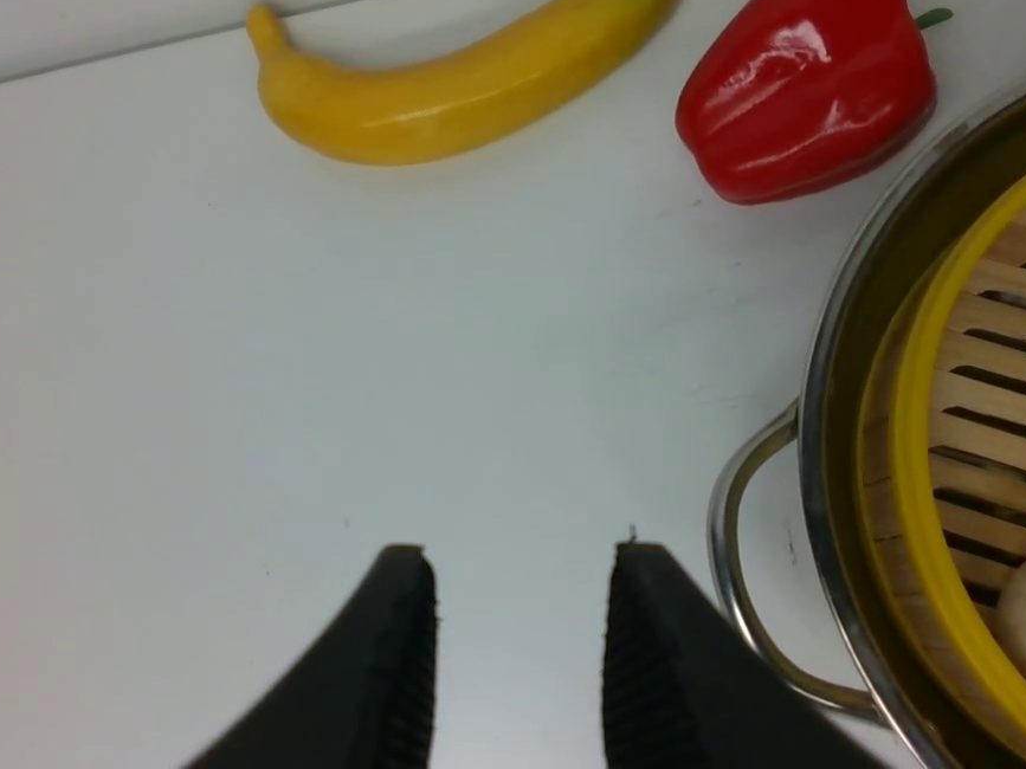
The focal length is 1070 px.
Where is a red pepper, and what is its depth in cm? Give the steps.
Pixel: (805, 102)
Opposite edges: (741, 11), (888, 157)
Apparent size = sqrt((888 - 741)^2 + (157 - 11)^2) = 207 px
True size: about 7.4 cm
Depth = focal length * true size / apparent size = 1070 * 7.4 / 207 = 38.3 cm
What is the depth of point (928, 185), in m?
0.344
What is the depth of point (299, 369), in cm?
43.7
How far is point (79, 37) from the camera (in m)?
0.474
